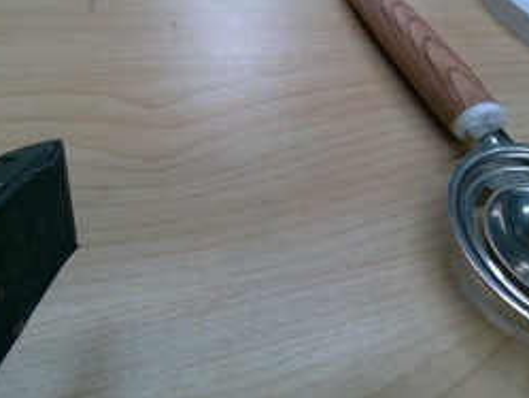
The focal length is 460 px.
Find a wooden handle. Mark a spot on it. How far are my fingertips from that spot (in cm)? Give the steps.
Where the fingertips would meet: at (293, 157), depth ≈ 11.2 cm
Wooden handle: at (438, 73), depth ≈ 17.4 cm
Ahead = object depth − fingertip depth = 17.4 − 11.2 = 6.2 cm
Right of the fingertips ≈ 6.0 cm
Down from the fingertips ≈ -3.1 cm
Distance = √(ahead² + right² + down²) = √(6.2² + 6.0² + (-3.1)²) = 9.2 cm
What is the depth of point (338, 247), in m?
0.14
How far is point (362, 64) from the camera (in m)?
0.20
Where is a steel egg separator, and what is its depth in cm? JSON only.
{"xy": [491, 186], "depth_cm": 15.1}
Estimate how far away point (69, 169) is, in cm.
14.6
